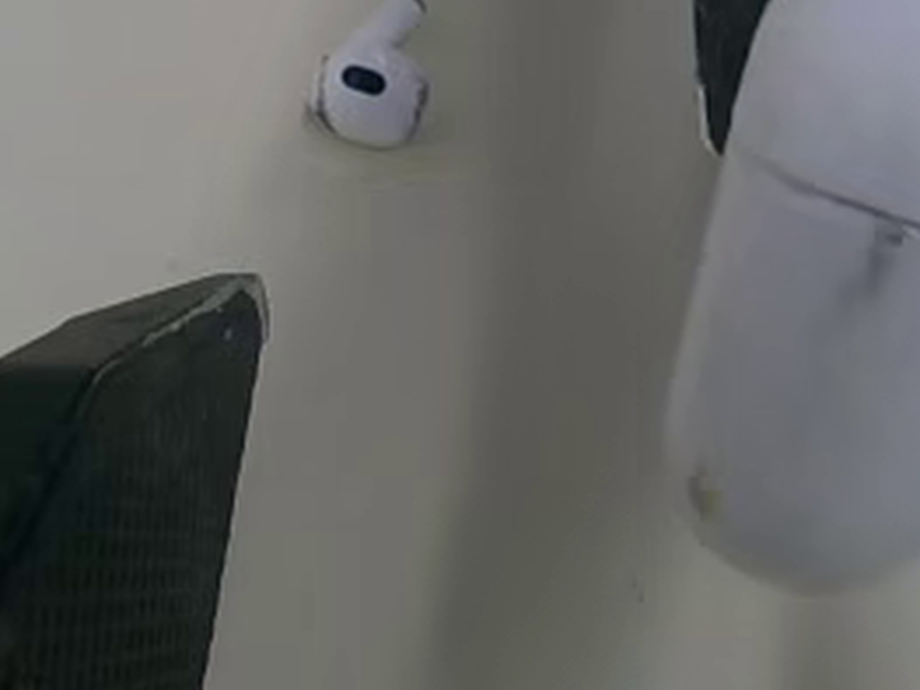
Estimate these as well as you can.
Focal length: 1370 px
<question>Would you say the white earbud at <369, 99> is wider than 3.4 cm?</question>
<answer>no</answer>
